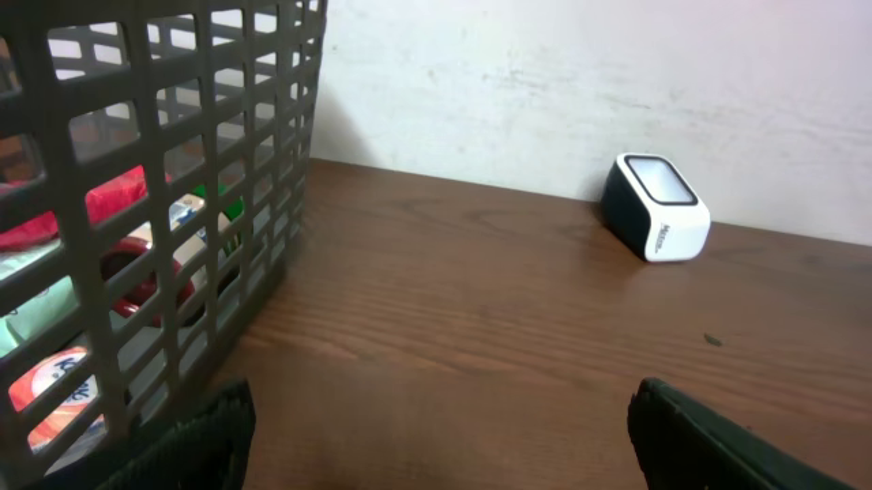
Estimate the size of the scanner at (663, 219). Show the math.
Actual span ≈ 14.1 cm
Edge pixels: (611, 167), (698, 254)
Apparent span = sqrt((698 - 611)^2 + (254 - 167)^2) = 123 px
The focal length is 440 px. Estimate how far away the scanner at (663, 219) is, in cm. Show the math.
Depth = focal length * actual span / apparent span = 440 * 14.1 / 123 = 50.4 cm
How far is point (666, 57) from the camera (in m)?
0.524
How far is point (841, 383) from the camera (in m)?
0.377
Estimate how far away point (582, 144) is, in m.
0.588
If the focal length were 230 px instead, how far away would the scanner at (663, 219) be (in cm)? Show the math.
Depth = focal length * actual span / apparent span = 230 * 14.1 / 123 = 26.4 cm
